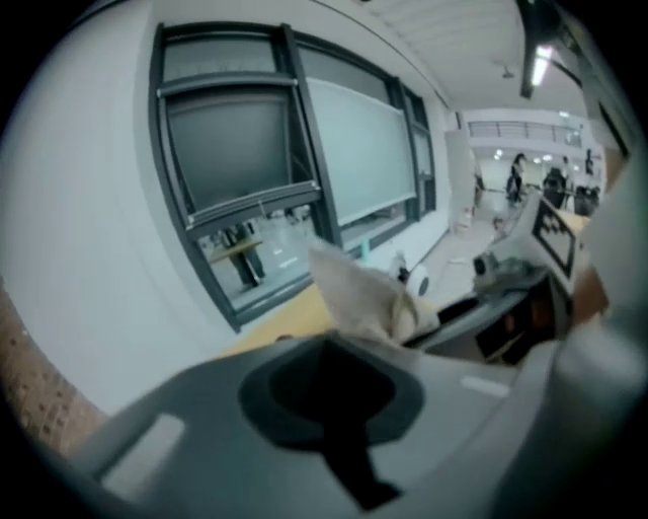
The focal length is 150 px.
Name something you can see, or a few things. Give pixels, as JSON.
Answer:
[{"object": "cloth", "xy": [363, 295]}]

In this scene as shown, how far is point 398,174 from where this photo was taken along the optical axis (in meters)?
1.660

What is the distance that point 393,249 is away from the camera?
149.4cm

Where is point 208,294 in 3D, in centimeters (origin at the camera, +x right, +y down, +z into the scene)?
(-62.8, 18.8, 69.0)

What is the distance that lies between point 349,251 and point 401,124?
1.912 meters

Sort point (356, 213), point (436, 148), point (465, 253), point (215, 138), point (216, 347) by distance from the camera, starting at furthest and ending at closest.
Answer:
point (436, 148)
point (465, 253)
point (356, 213)
point (215, 138)
point (216, 347)

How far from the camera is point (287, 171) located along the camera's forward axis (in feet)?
3.533

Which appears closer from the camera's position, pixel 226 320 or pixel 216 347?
pixel 216 347

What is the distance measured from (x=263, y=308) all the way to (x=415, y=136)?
9.659 ft

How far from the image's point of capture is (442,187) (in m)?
2.240

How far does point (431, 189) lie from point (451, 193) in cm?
36.3

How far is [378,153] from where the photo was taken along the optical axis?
4.541ft

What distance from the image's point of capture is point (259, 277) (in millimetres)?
2039

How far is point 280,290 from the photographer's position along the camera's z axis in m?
1.115

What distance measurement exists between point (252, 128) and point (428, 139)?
2.921 metres

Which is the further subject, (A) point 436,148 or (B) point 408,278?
(A) point 436,148

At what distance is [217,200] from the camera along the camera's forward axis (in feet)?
2.814

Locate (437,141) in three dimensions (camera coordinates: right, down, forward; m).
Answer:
(1.984, -2.088, 1.935)
